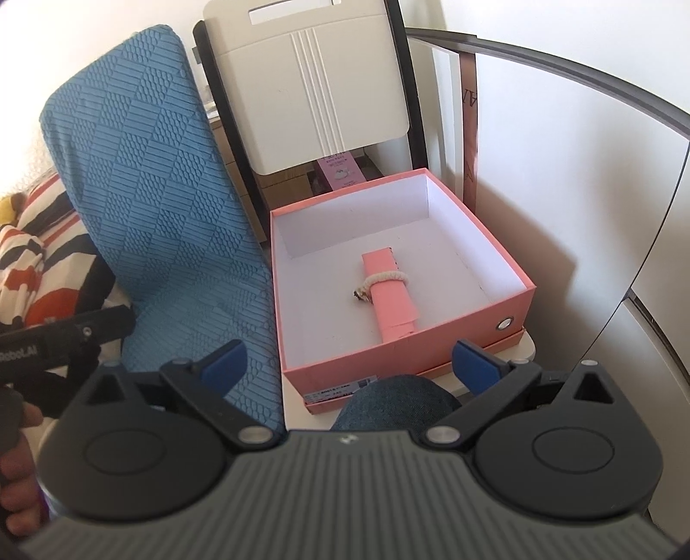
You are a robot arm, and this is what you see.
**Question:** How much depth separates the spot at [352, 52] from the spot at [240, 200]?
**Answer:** Approx. 10.6 cm

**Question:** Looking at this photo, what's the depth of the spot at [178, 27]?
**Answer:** Approx. 93.3 cm

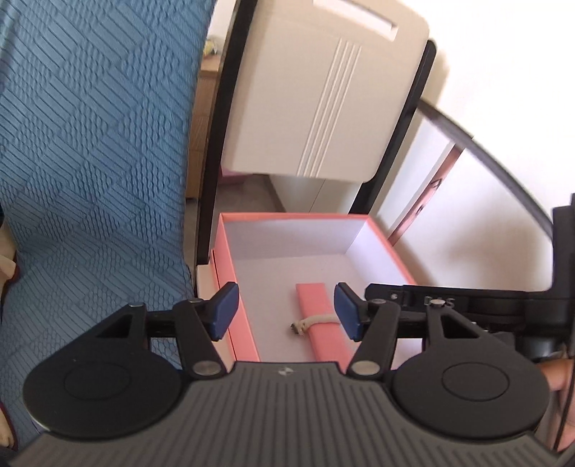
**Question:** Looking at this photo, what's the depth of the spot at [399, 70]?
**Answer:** Approx. 37.2 cm

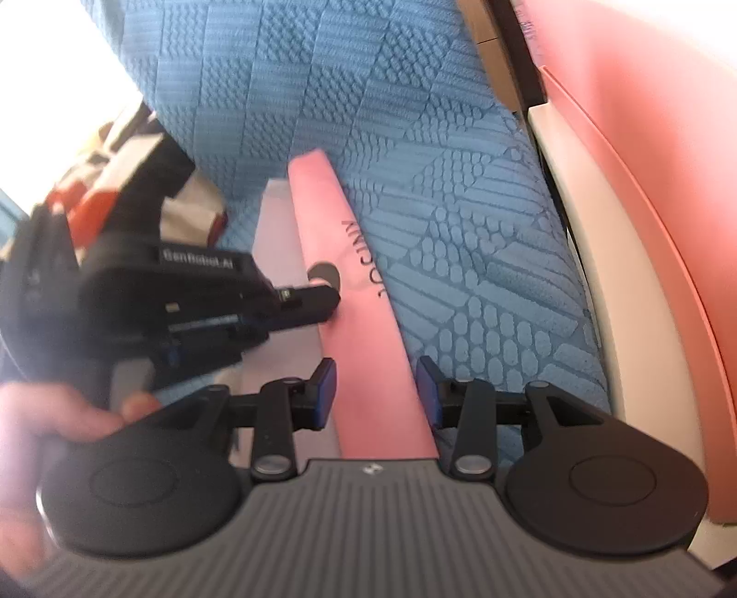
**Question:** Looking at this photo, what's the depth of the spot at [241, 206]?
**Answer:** Approx. 42.0 cm

